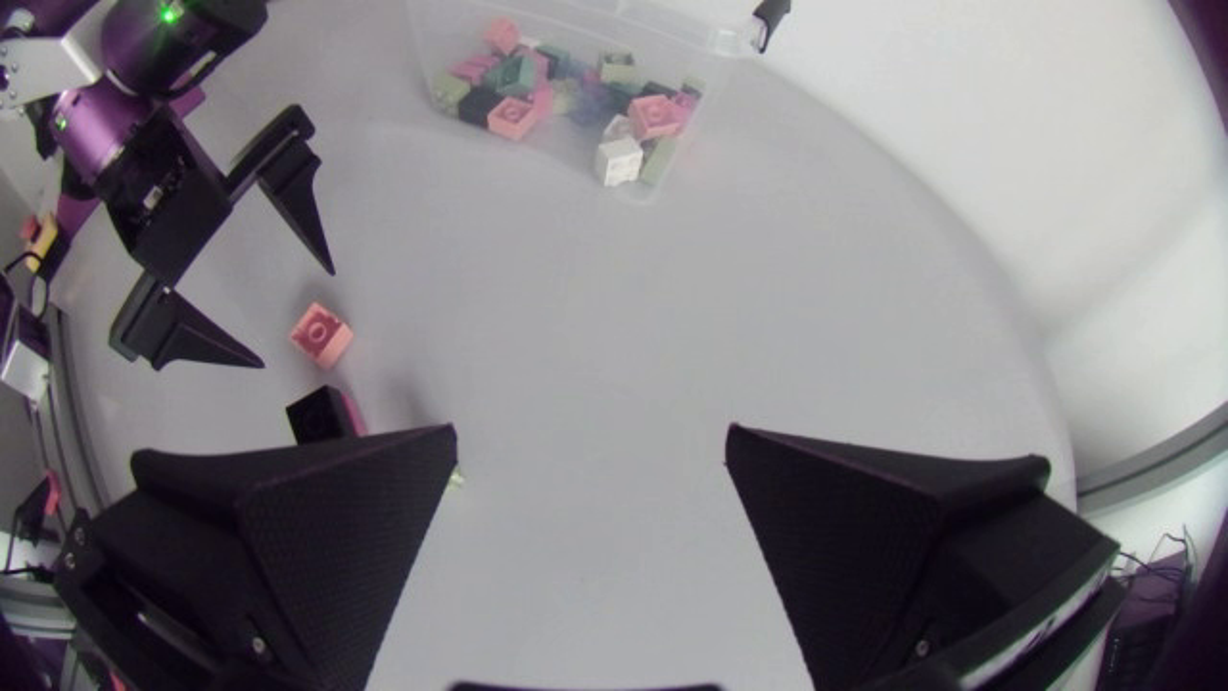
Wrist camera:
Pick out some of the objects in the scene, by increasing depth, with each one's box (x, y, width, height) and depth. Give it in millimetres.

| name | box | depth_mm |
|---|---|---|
| green toy brick | [599, 52, 38, 32] | 238 |
| pink toy brick | [290, 303, 63, 67] | 244 |
| clear plastic bin | [411, 0, 351, 202] | 249 |
| pink toy brick | [484, 17, 36, 39] | 250 |
| green toy brick | [535, 44, 35, 37] | 252 |
| pink toy brick | [629, 94, 52, 46] | 266 |
| green toy brick | [551, 79, 30, 36] | 281 |
| green toy brick | [484, 56, 51, 42] | 287 |
| white toy brick | [602, 115, 31, 27] | 292 |
| pink toy brick | [449, 56, 50, 30] | 292 |
| pink toy brick | [528, 83, 27, 38] | 298 |
| green toy brick | [639, 136, 38, 50] | 303 |
| white toy brick | [595, 136, 48, 50] | 322 |
| pink toy brick | [487, 98, 50, 42] | 332 |
| green toy brick | [432, 71, 38, 46] | 333 |

